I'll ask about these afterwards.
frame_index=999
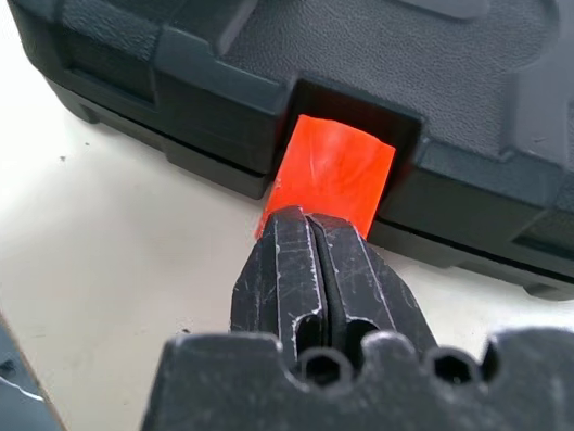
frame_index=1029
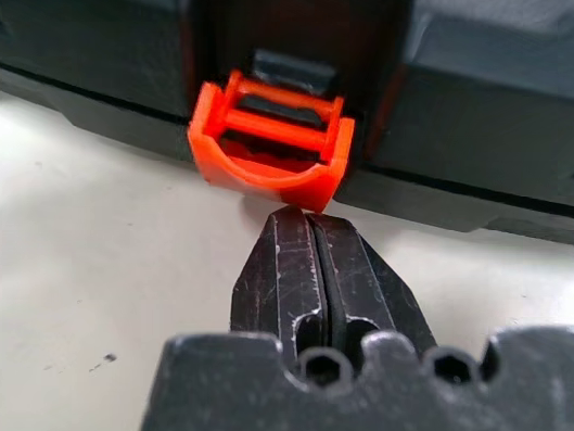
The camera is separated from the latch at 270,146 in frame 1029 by 7.6 centimeters.
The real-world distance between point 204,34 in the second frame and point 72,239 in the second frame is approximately 6.5 centimeters.
